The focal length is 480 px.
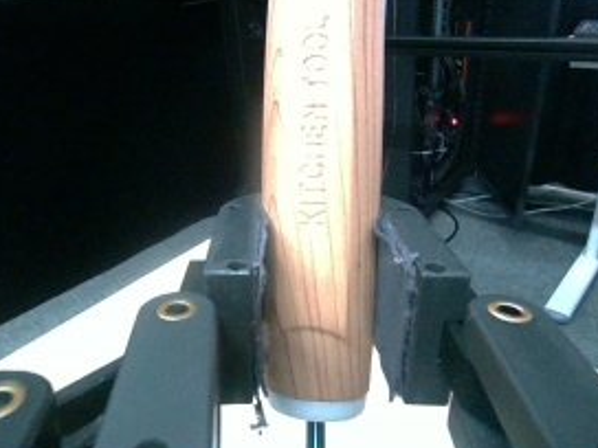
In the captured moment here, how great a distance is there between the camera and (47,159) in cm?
121.7

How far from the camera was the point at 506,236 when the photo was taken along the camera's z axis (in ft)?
6.043

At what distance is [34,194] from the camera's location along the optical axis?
4.006 ft

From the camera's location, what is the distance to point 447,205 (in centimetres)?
208.1

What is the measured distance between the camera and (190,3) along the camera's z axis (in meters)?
1.400

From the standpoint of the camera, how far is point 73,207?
1.329 metres

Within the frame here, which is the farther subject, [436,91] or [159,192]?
[436,91]

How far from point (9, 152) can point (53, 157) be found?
0.114 metres

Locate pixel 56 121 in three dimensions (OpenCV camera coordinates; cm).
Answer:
(-63.4, -26.7, 119.9)

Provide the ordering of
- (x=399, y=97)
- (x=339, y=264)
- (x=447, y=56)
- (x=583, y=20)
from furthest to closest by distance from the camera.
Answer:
1. (x=399, y=97)
2. (x=583, y=20)
3. (x=447, y=56)
4. (x=339, y=264)

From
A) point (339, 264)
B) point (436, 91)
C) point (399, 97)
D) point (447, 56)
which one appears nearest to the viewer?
point (339, 264)

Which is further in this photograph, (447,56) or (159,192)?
(159,192)

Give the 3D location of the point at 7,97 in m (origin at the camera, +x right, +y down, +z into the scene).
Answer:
(-0.693, -0.301, 1.082)

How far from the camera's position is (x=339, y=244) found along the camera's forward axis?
9.3cm

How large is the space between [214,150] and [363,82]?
64.98 inches

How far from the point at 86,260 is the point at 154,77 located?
23.37 inches

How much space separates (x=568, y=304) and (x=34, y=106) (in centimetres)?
155.1

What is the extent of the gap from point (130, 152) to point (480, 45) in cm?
98.6

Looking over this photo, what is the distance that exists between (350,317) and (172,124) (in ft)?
4.938

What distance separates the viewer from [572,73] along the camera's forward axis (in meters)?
1.872

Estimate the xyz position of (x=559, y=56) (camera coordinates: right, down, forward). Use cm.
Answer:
(50.4, -32.7, 95.1)

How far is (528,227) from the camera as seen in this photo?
188.4 centimetres

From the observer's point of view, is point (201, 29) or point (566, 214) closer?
point (201, 29)
